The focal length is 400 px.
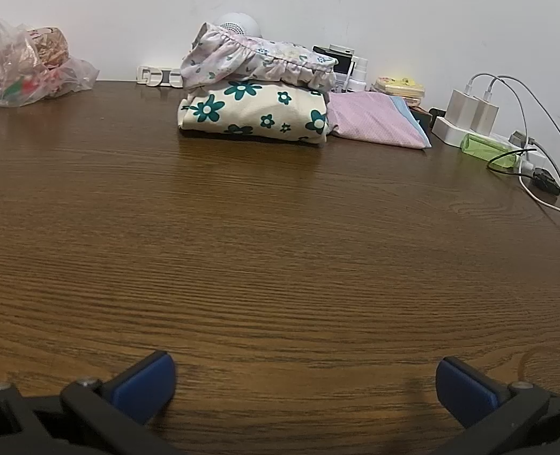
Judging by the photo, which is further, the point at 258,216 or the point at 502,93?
the point at 502,93

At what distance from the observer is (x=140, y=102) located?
49.3 cm

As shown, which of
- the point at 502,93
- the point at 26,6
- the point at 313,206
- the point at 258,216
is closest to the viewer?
the point at 258,216

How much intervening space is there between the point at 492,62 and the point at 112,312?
0.74 metres

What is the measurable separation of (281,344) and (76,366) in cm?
9.5

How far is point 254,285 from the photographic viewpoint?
214 millimetres

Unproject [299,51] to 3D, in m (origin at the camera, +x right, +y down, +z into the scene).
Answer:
(0.017, -0.182, 0.379)

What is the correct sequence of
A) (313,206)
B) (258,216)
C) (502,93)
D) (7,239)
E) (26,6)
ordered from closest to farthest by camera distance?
1. (7,239)
2. (258,216)
3. (313,206)
4. (26,6)
5. (502,93)

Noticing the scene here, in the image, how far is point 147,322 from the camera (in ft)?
0.58

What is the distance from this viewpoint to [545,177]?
1.672ft

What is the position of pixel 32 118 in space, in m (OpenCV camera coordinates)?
(-0.305, -0.141, 0.406)

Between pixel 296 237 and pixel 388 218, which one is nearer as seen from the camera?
pixel 296 237

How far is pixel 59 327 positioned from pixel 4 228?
0.353 ft

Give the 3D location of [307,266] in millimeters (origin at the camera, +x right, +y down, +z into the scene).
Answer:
(17, 23, 237)

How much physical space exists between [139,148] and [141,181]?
0.07 metres

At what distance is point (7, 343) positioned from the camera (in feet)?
0.48

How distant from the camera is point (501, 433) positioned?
0.06m

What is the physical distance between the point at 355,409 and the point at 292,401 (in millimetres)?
28

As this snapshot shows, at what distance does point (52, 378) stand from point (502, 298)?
0.900 ft

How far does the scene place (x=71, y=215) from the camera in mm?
242

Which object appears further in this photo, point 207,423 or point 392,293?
point 392,293

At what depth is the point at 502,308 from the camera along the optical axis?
23.2 cm

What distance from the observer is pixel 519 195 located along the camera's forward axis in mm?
452
